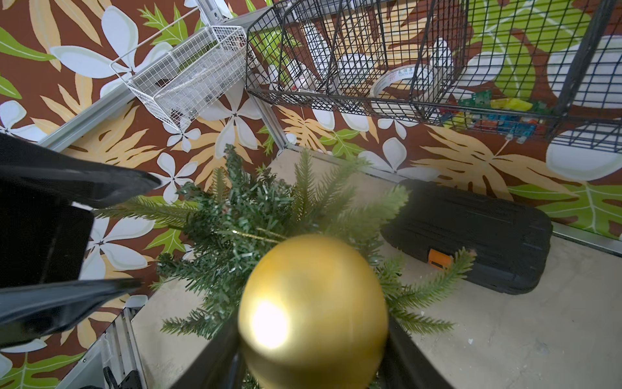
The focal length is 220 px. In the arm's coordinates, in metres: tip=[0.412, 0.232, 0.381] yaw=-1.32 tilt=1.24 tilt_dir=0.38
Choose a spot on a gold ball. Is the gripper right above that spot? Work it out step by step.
Gold ball: at (313, 310)
Spot straight below the gripper: (311, 318)
Gap right in the picture ≈ 0.013 m
Gap up in the picture ≈ -0.007 m, after correcting for the viewing angle (in raw pixels, the point is above the landing spot)
Picture right, in the arm's axes = (cos(yaw), sin(yaw)) = (cos(-1.32), sin(-1.32)) = (0.248, -0.969)
Picture up, in the arm's axes = (-sin(yaw), cos(yaw)) = (0.969, 0.248)
Move = gap right * picture right + gap up * picture up = 0.013 * (0.248, -0.969) + (-0.007) * (0.969, 0.248) = (-0.004, -0.014) m
Target = tip + move = (0.412, 0.232) + (-0.004, -0.014) = (0.408, 0.218) m
Distance to move = sqrt((-0.004)^2 + (-0.014)^2) = 0.015 m
Lined up (within 0.02 m)? 0.015 < 0.02, so yes
